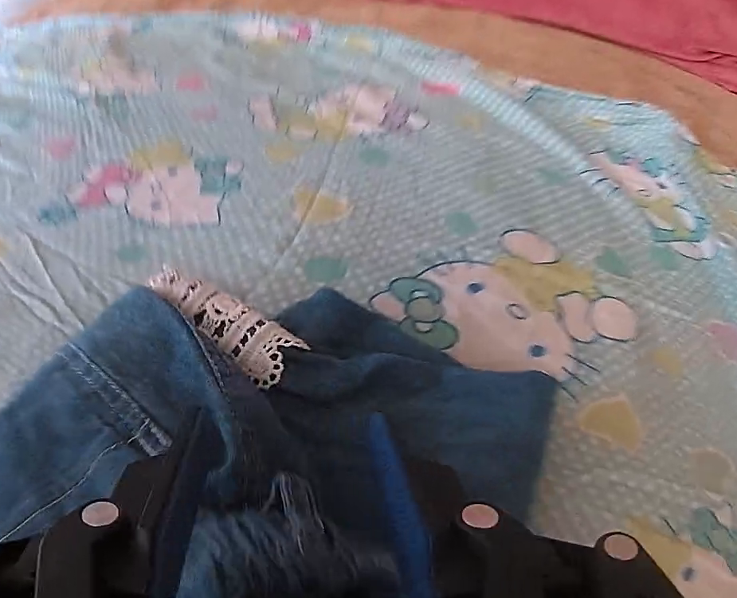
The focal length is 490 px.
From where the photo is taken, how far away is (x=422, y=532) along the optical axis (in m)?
0.075

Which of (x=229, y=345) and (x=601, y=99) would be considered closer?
(x=229, y=345)

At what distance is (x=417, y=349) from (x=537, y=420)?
0.186 feet

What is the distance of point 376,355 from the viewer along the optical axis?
7.18 inches

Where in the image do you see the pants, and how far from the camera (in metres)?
[166, 414], 0.142 metres

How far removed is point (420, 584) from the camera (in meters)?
0.068

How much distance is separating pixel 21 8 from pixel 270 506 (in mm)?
1789

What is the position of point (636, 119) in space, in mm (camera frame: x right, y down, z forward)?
(234, -149, 353)

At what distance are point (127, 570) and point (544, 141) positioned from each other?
0.354m

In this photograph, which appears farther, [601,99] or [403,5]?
[403,5]

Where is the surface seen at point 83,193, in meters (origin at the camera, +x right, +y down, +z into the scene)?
(-0.187, -0.072, 0.280)

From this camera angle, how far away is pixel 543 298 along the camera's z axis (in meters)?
0.238

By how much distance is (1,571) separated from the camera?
0.054m

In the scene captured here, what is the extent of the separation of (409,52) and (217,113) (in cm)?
19.2

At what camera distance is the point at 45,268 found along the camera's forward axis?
9.15 inches

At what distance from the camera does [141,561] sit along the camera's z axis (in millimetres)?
62

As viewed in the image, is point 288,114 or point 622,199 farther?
point 288,114

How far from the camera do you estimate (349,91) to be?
0.368m
